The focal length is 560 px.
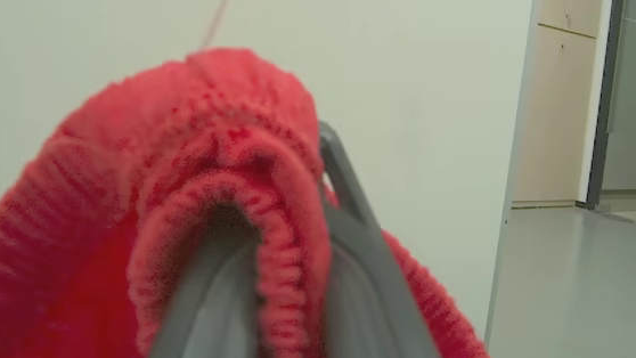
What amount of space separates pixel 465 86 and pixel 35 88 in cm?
68.6

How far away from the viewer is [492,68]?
100.6cm

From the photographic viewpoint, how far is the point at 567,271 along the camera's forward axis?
264.7 centimetres

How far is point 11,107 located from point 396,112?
55.2 cm

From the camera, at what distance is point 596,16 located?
374.0 centimetres

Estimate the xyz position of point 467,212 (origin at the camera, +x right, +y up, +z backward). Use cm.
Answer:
(26.2, -5.5, -103.8)

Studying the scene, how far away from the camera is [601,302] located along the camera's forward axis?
2.330m

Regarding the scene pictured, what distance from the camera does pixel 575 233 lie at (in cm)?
328.1

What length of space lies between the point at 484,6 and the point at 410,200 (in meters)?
0.360

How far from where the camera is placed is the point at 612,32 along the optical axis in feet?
12.376

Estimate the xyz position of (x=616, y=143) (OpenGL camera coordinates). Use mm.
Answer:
(1988, 252, -3925)

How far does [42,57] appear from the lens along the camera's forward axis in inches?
23.07

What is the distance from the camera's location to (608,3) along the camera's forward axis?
3.762 metres

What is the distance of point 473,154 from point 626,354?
130.2 centimetres

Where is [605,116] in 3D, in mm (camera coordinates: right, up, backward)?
(1897, 420, -3847)

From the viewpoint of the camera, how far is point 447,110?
959 millimetres
